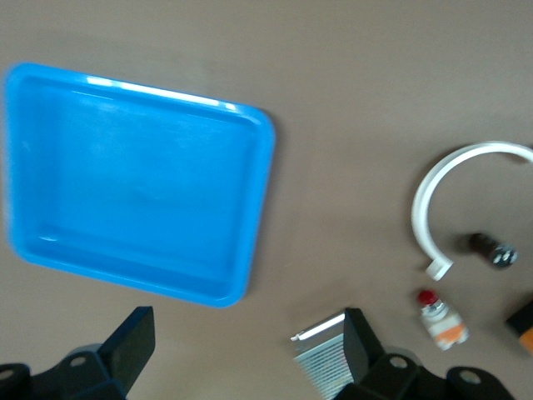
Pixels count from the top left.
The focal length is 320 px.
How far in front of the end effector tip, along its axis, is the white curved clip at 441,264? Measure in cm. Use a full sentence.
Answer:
The forward offset of the white curved clip at 441,264 from the gripper's fingertips along the tool axis is 23.0 centimetres.
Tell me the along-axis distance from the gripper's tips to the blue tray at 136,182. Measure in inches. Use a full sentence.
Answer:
The approach depth from the fingertips to the blue tray at 136,182 is about 10.6 inches.
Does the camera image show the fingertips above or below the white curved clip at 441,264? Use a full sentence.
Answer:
The fingertips appear below the white curved clip at 441,264 in the camera image.
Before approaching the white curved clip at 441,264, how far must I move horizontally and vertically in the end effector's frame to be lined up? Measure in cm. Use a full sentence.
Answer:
The in-plane displacement from the gripper axis to the white curved clip at 441,264 amounts to 22.3 centimetres right and 3.3 centimetres down.
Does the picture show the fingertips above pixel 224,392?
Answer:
Yes.
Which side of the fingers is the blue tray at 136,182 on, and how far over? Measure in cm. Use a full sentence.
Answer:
Relative to the jaws, the side-to-side position of the blue tray at 136,182 is 16.7 centimetres left.
